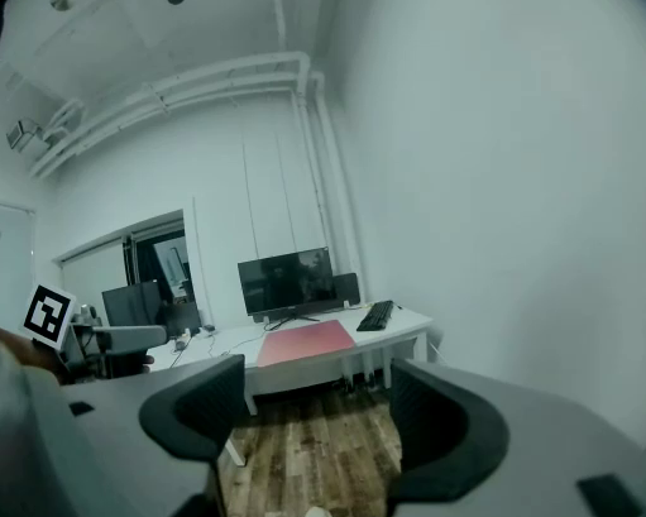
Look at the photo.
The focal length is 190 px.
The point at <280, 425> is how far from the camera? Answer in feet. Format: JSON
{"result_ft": 3.8}
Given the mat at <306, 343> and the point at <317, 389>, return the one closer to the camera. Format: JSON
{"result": "mat at <306, 343>"}
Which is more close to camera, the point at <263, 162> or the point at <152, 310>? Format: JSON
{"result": "point at <152, 310>"}
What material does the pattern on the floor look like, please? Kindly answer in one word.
Wood
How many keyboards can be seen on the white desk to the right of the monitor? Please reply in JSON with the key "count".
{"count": 1}
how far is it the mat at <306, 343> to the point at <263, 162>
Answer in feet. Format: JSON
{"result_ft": 4.8}
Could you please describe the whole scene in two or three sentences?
The photo shows a room with pale walls, pipes running along the upper wall, and a white desk holding a dark monitor, a keyboard and a reddish-pink mat. More screens and part of a person's arm are visible on the left, near a black-and-white square marker. The dark jaws of a gripper reach in from the bottom of the view.
